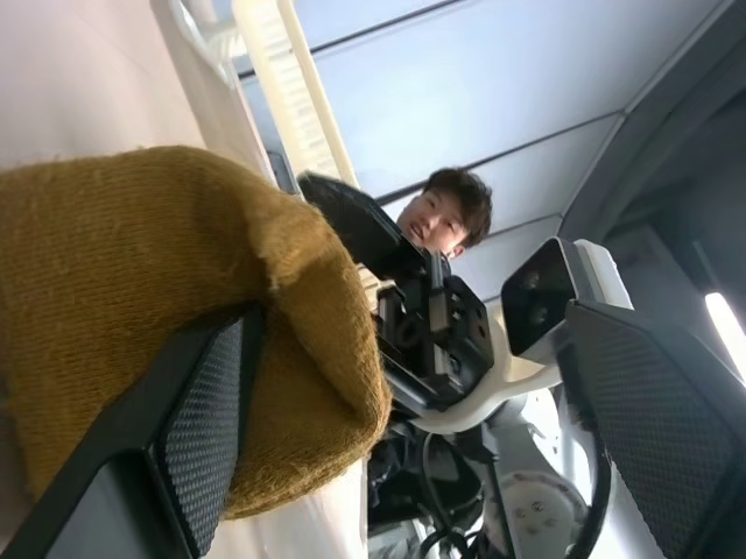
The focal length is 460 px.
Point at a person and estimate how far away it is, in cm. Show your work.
Pixel: (444, 217)
Endpoints: (422, 191), (481, 239)
Size in pixels = sqrt((481 - 422)**2 + (239 - 191)**2) = 76 px
True size ~ 15.9 cm
Depth = focal length * true size / size in pixels = 460 * 15.9 / 76 = 96.2 cm
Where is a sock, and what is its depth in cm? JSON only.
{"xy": [140, 246], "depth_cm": 9.1}
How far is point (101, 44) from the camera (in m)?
0.23
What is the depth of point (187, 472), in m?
0.06
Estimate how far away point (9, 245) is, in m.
0.09
